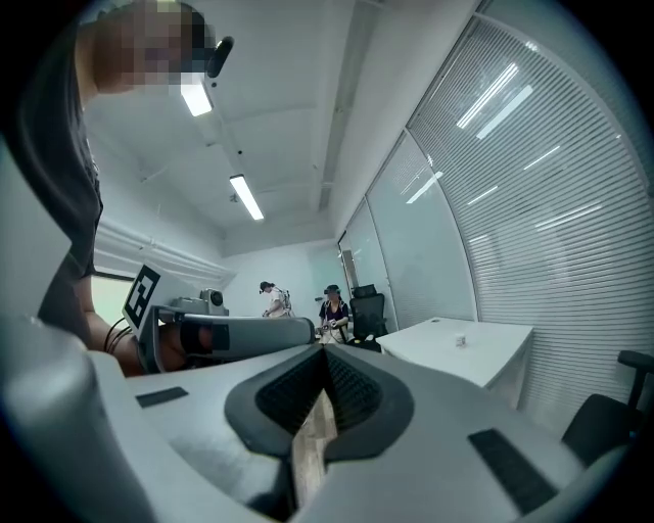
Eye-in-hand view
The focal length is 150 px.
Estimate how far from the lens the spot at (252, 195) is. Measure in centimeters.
about 208.2cm
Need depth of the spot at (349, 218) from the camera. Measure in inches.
about 103.7in
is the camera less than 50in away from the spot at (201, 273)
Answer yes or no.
no
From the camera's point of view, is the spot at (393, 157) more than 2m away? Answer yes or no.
no
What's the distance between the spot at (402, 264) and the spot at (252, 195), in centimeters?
about 223.7cm
